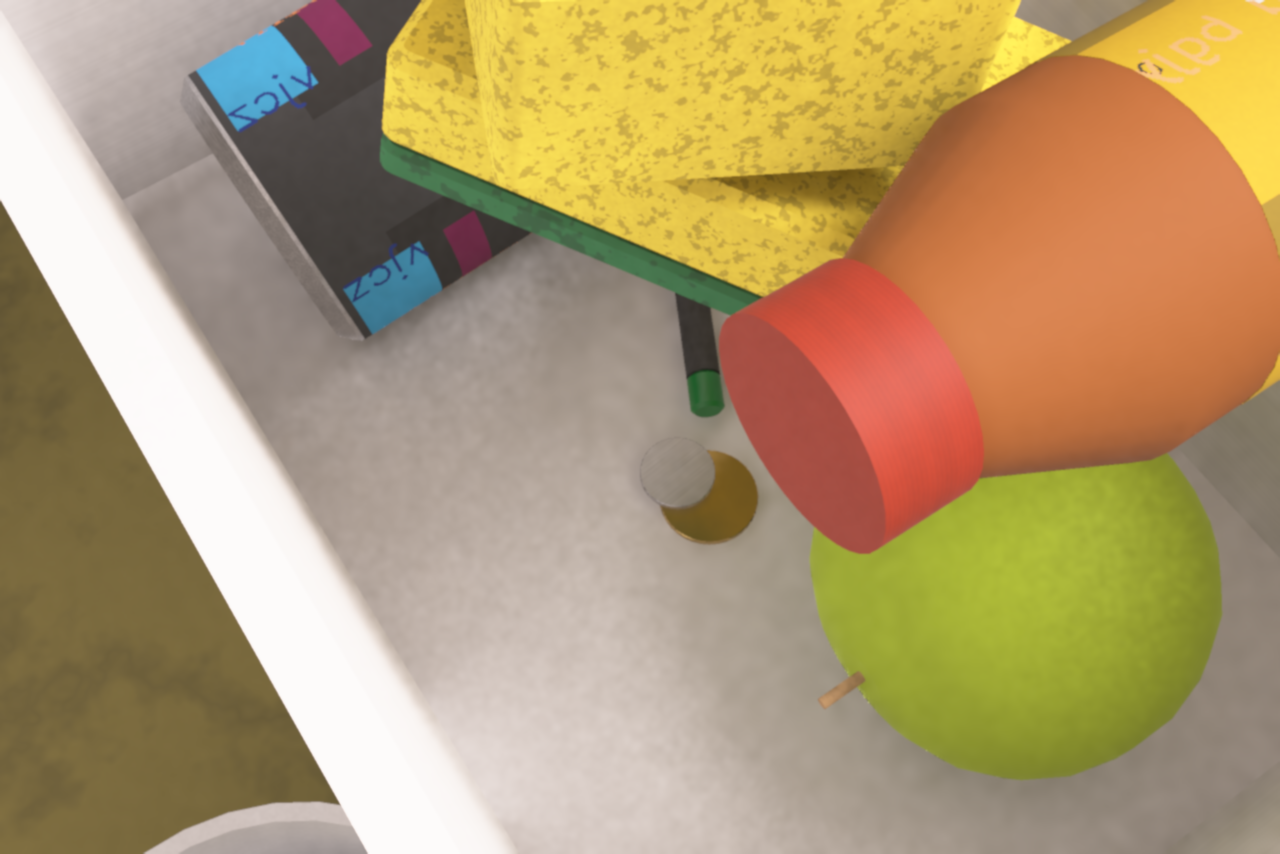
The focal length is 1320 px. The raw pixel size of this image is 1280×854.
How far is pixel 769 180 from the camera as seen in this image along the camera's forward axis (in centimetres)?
18.0

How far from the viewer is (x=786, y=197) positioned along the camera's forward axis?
0.179m

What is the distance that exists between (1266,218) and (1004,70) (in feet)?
0.250

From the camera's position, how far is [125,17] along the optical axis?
0.320 m

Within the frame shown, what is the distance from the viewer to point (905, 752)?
0.303 meters

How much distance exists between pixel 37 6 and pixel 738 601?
0.214 meters

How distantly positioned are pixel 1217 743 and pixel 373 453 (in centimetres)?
21.3

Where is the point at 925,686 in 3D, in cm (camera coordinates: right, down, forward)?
(5.4, 4.9, 25.0)

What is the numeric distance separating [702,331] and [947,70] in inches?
7.14

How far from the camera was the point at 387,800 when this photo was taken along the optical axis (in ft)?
0.288

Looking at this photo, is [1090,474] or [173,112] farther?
[173,112]

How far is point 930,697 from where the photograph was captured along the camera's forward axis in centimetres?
25.0

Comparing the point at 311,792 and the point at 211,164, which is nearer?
the point at 311,792

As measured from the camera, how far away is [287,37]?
29.7 cm

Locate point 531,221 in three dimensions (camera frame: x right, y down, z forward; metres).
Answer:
(-0.016, -0.030, 0.194)

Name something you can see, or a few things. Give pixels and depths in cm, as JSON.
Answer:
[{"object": "bottle", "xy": [1036, 280], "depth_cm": 13.3}]

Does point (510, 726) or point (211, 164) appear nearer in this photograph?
point (510, 726)

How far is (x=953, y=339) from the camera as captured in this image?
0.134 metres
